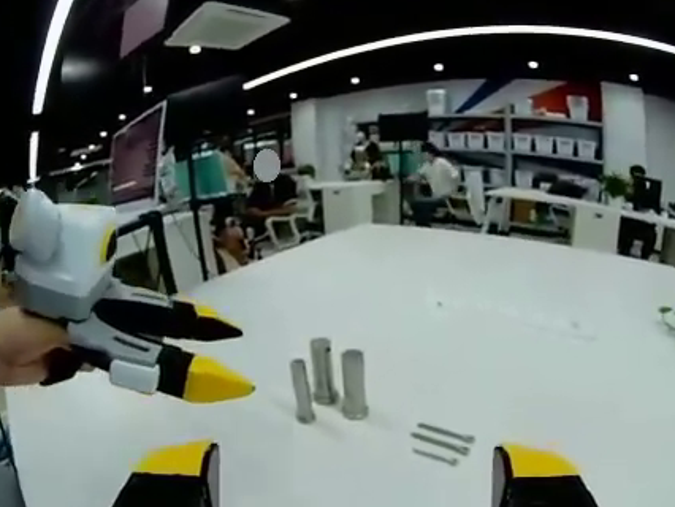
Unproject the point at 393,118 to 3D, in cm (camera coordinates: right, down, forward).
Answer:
(70.6, -175.2, 401.0)

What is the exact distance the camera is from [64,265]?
148 mm

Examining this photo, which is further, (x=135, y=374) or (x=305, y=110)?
(x=305, y=110)

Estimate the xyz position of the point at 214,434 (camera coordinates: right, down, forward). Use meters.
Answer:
(-0.113, 0.161, 0.256)

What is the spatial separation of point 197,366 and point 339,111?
6753 millimetres

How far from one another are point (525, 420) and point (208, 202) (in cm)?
189.3

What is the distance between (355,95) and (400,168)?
2910 millimetres

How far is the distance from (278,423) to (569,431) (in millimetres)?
271

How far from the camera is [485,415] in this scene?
0.26 metres

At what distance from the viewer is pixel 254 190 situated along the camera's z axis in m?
2.69

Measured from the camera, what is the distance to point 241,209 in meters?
2.61

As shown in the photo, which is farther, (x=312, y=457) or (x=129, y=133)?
(x=129, y=133)

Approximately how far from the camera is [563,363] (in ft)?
1.04

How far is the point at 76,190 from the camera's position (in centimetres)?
421.3

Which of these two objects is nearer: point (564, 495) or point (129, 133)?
point (564, 495)

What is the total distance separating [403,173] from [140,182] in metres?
3.66

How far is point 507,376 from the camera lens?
0.31 m

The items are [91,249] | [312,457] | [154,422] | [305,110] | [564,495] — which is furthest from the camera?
[305,110]

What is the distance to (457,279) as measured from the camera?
2.012ft

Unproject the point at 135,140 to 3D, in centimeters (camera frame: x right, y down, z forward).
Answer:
(-50.4, -30.4, 70.1)

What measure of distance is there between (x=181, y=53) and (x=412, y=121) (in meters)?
3.09

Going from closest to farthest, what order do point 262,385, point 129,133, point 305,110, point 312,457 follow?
point 312,457
point 262,385
point 129,133
point 305,110

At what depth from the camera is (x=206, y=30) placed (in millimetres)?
2666
